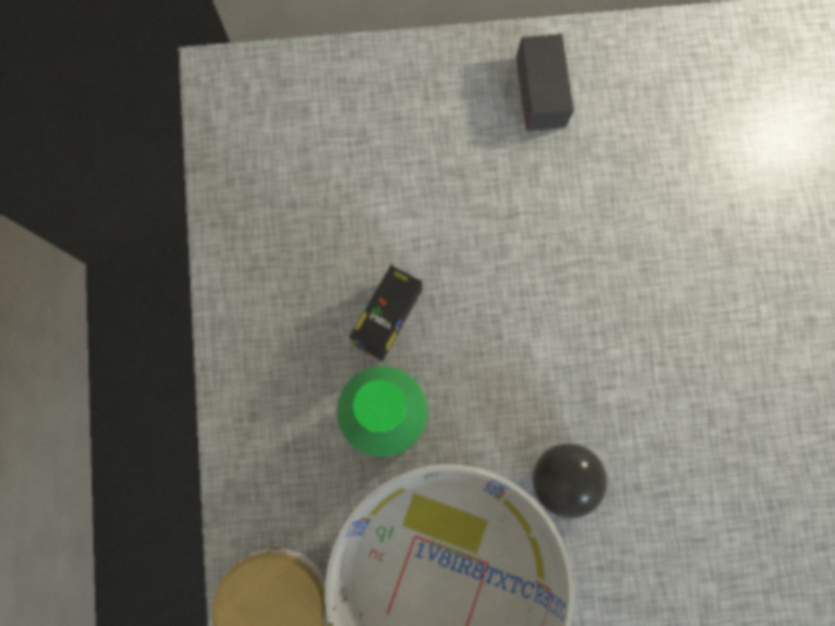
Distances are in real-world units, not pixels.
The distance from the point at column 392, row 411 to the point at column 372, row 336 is 6.0 inches.
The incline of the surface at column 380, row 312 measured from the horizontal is 0 degrees.
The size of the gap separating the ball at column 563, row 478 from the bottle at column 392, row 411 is 3.5 inches.
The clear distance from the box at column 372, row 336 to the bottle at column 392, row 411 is 0.7 inches.
